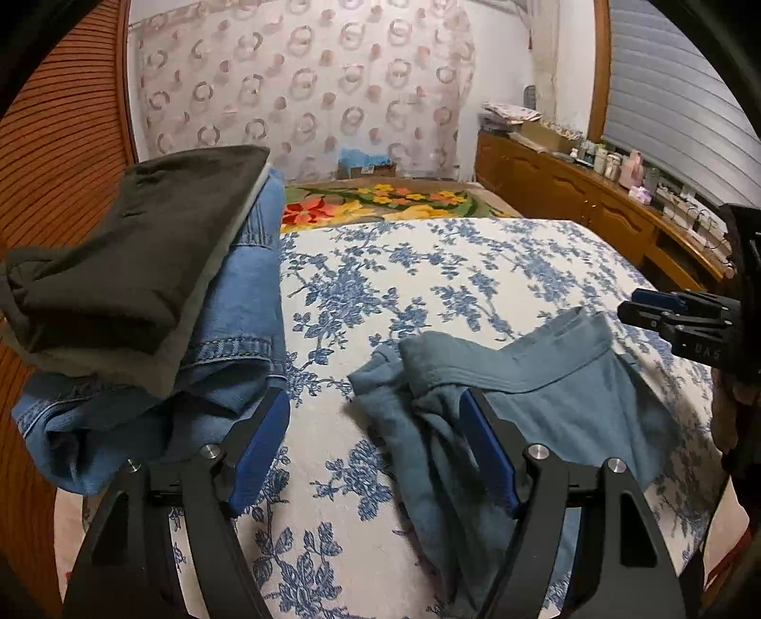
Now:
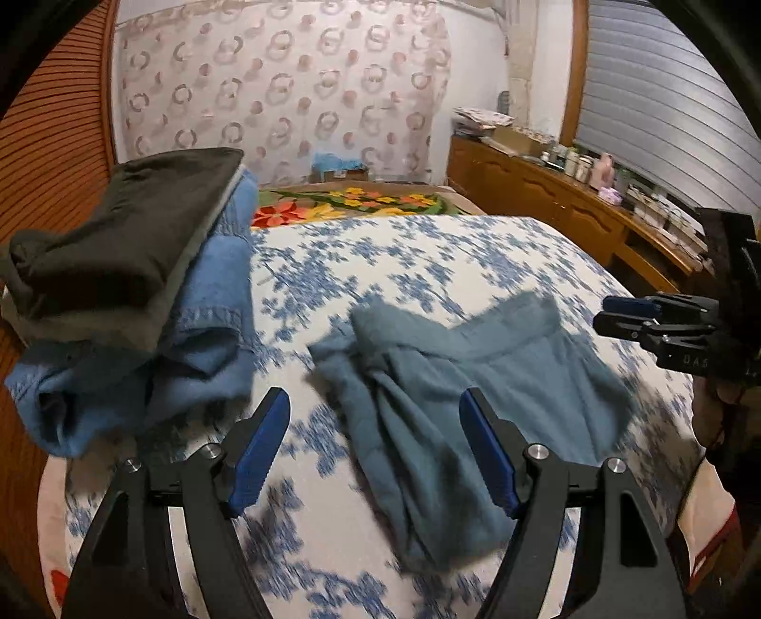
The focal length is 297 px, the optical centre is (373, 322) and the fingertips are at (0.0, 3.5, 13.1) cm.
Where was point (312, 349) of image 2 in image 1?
[352, 378]
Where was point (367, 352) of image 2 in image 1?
[418, 390]
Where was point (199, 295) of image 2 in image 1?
[222, 320]
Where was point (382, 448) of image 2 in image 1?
[432, 496]
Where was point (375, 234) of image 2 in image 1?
[413, 239]
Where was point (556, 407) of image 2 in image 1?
[606, 439]
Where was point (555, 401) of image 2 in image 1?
[605, 432]
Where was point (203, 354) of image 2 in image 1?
[229, 390]
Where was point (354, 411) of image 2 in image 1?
[402, 454]
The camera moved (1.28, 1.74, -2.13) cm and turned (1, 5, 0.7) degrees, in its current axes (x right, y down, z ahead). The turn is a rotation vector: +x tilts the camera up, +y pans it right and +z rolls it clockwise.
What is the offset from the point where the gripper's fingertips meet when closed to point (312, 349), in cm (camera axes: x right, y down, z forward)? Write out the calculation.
In image 1: (352, 378)
Lens distortion: small
Without the rotation = (352, 378) rotated by (-1, -5, -0.7) degrees = (326, 384)
Disparity in y = 384 − 349 = 35 px
Pixels from centre = 384 − 322 = 62 px
Depth = (focal length × move down − pixels from centre × move ahead) / disparity = (297 × 1.74 − 62 × (-2.13)) / 35 = (516.78 − (-132.06)) / 35 = 648.84 / 35 = 18.5 cm
Right of the camera = (x − centre x) × depth / focal length = (312 − 373) × 18.5 / 297 = -3.8 cm
Down from the camera = (y − centre y) × depth / focal length = (349 − 322) × 18.5 / 297 = 1.7 cm
Offset = (right, down, depth) − fingertips = (-3.8, 1.7, 18.5) − (0.0, 3.5, 13.1) = (-3.8, -1.8, 5.4) cm
Is that point where the fingertips would close? no
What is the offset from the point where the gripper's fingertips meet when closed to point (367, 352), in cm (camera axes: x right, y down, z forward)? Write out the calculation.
In image 1: (418, 390)
Lens distortion: small
Without the rotation = (418, 390) rotated by (-1, -5, -0.7) degrees = (393, 394)
Disparity in y = 394 − 352 = 42 px
Pixels from centre = 394 − 322 = 72 px
Depth = (focal length × move down − pixels from centre × move ahead) / disparity = (297 × 1.74 − 72 × (-2.13)) / 42 = (516.78 − (-153.36)) / 42 = 670.14 / 42 = 16.0 cm
Right of the camera = (x − centre x) × depth / focal length = (367 − 373) × 16.0 / 297 = -0.3 cm
Down from the camera = (y − centre y) × depth / focal length = (352 − 322) × 16.0 / 297 = 1.6 cm
Offset = (right, down, depth) − fingertips = (-0.3, 1.6, 16.0) − (0.0, 3.5, 13.1) = (-0.3, -1.9, 2.9) cm
Is that point where the fingertips would close? no
